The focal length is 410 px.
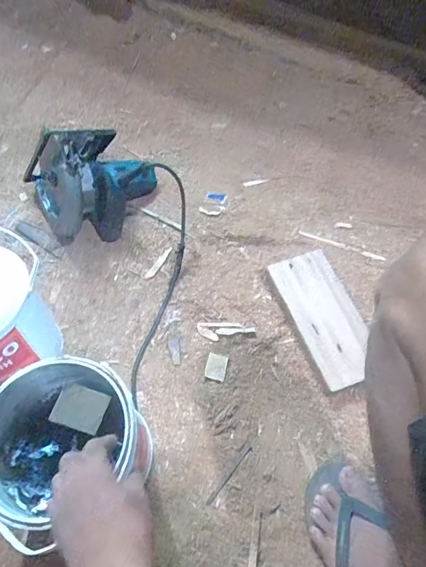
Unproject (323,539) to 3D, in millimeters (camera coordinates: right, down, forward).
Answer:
(152, 353, 570)

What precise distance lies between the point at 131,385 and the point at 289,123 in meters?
0.74

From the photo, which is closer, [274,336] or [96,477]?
[96,477]

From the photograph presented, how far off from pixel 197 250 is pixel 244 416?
33.0 cm

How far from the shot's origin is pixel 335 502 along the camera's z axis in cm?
58.9

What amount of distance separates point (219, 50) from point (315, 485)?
3.677 ft

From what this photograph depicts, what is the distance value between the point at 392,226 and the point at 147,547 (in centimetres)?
74.3

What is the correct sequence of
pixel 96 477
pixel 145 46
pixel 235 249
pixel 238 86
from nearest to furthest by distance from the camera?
pixel 96 477, pixel 235 249, pixel 238 86, pixel 145 46

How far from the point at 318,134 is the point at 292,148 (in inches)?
2.99

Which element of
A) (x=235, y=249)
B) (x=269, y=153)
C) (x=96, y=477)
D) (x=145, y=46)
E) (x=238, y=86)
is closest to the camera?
(x=96, y=477)

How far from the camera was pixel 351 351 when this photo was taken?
68.7 cm

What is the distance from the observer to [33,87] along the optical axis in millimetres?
1267

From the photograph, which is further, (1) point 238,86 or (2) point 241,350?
(1) point 238,86

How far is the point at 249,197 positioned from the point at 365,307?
34.0 cm

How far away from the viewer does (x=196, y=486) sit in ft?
2.02

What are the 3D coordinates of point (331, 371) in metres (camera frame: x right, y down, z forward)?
(0.194, 0.144, 0.678)

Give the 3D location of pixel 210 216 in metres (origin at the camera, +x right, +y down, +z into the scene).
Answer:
(-0.006, -0.139, 0.857)

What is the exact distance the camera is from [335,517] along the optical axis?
0.58 metres

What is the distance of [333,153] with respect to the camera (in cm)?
96.8

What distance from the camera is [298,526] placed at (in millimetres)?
593

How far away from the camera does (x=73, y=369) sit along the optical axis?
0.53m

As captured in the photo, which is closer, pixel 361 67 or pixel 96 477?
pixel 96 477

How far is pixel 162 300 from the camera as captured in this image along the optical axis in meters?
0.77
